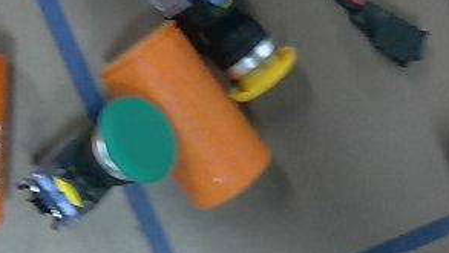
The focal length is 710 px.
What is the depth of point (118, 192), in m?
0.364
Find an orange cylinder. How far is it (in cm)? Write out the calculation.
Position in the image: (222, 155)
Edge pixels: (133, 45), (243, 191)
Size in the image = √((243 − 133)² + (191 − 45)²) = 183 px
Physical size ≈ 8.7 cm
Depth = focal length × physical size / size in the image = 710 × 8.7 / 183 = 33.8 cm
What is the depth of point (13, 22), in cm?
35.4
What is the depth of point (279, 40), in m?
0.358
